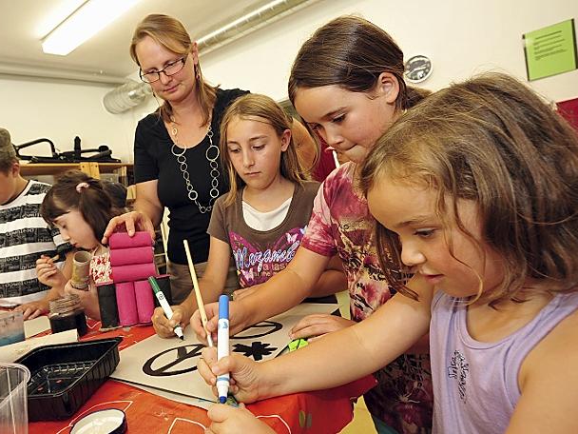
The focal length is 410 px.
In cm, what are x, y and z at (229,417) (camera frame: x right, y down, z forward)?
(-9, 28, 57)

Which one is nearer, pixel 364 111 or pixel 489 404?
pixel 489 404

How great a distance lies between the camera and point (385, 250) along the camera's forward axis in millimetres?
861

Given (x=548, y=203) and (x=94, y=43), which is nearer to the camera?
(x=548, y=203)

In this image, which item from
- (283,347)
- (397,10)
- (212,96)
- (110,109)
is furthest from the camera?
(110,109)

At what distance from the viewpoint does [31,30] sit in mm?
3427

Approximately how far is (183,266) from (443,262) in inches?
47.0

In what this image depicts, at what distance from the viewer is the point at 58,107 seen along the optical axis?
460 centimetres

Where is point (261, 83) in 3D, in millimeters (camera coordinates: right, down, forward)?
(-285, -1343, 4072)

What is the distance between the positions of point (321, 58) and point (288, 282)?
1.84 feet

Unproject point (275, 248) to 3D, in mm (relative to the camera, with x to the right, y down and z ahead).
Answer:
(-49, 103, 1320)

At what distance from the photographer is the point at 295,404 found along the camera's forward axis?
0.68 m

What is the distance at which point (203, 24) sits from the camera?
13.1ft

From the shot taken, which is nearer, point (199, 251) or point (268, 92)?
point (199, 251)

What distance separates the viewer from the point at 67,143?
4671 millimetres

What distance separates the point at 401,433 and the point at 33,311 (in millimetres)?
1297

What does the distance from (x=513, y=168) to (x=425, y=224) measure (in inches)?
5.2

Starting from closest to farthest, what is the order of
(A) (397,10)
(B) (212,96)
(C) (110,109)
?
(B) (212,96) < (A) (397,10) < (C) (110,109)

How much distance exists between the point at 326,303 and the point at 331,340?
432 millimetres

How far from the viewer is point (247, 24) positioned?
12.0ft

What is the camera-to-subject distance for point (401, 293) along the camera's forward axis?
0.87 metres

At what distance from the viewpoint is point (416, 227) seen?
632 mm

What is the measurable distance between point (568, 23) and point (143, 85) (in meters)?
3.99
